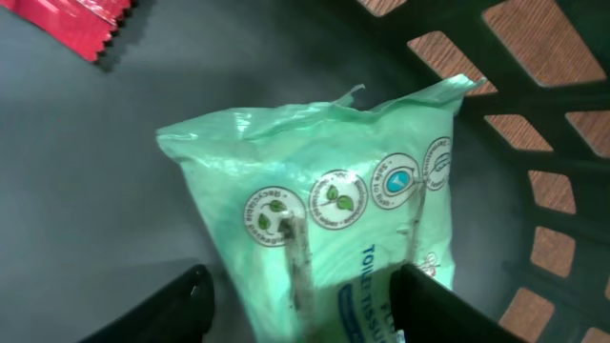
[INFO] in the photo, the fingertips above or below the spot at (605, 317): Above.
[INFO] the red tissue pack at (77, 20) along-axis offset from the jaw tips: 13 millimeters.
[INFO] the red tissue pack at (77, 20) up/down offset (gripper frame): 73 millimeters up.
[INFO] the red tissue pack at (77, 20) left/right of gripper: Left.
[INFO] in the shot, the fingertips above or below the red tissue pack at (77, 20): Below.
